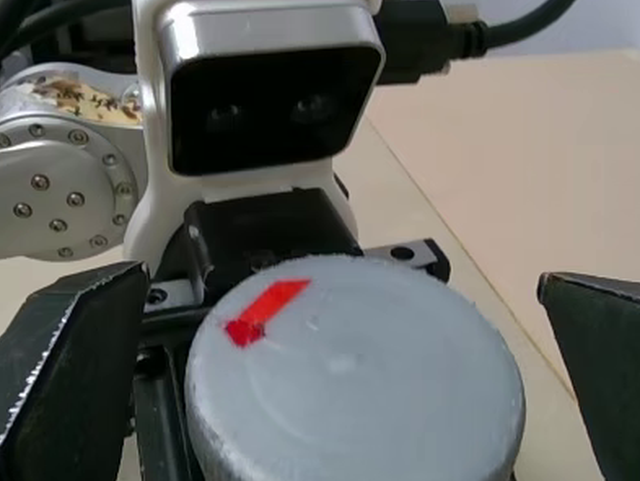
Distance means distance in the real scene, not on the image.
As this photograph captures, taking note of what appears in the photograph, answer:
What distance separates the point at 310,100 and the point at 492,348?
5.8 cm

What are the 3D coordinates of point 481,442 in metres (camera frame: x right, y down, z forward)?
(0.019, 0.024, 0.079)

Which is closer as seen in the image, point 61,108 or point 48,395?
point 48,395

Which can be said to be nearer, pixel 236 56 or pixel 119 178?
pixel 236 56

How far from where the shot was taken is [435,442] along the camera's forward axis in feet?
0.259

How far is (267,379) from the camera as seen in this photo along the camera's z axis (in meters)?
0.084

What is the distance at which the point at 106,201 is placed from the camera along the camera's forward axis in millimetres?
197

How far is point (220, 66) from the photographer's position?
105 mm

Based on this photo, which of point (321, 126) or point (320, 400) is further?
point (321, 126)

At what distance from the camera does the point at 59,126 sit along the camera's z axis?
0.183m

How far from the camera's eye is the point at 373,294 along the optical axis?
97 millimetres

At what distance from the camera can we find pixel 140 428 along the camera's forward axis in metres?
0.120

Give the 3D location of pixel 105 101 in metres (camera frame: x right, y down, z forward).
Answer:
(-0.067, -0.043, 0.195)

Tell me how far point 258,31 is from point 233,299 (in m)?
0.045

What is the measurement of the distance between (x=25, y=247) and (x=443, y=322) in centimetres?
15.8

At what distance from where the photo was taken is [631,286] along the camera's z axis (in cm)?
8.8
